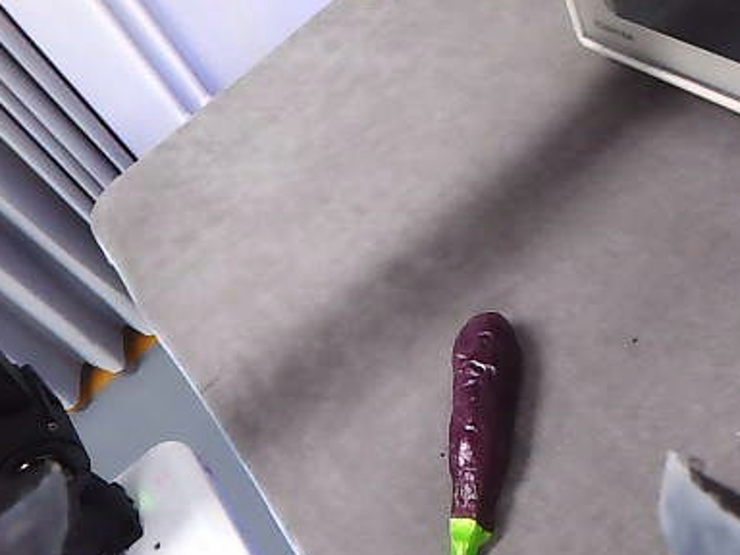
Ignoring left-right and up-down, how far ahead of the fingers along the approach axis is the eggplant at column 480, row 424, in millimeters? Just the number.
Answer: 366
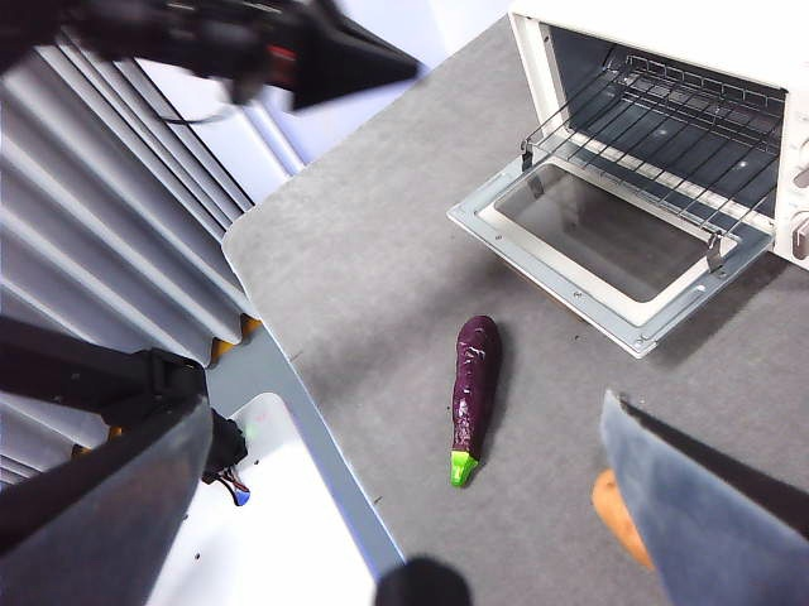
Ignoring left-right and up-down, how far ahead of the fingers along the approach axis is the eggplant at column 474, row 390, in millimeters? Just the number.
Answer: 358
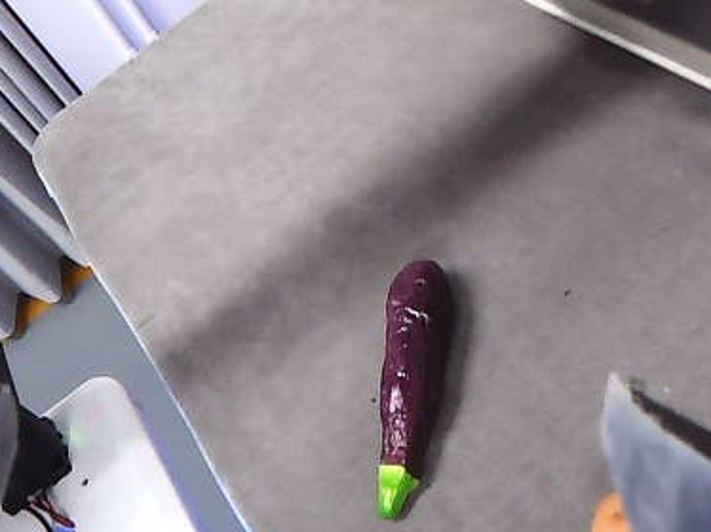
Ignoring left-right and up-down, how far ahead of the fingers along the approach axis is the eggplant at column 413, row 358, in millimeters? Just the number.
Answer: 364
